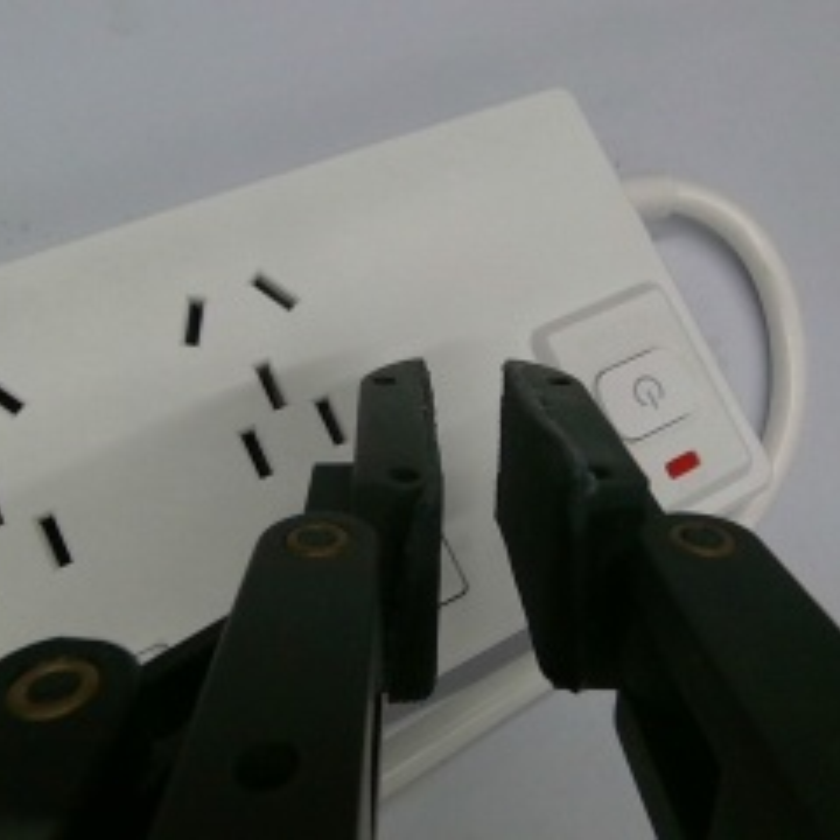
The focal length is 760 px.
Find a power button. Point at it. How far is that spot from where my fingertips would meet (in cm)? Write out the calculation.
Where the fingertips would meet: at (477, 470), depth: about 11.4 cm
Power button: at (645, 397), depth: about 13.0 cm
Ahead = object depth - fingertip depth = 13.0 - 11.4 = 1.6 cm
Right of the fingertips: about 3.0 cm
Down from the fingertips: about -1.1 cm
Total distance = sqrt(ahead^2 + right^2 + down^2) = sqrt(1.6^2 + 3.0^2 + (-1.1)^2) = 3.6 cm
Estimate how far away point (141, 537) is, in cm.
10.9
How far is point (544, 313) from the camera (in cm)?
13.1
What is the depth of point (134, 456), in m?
0.112
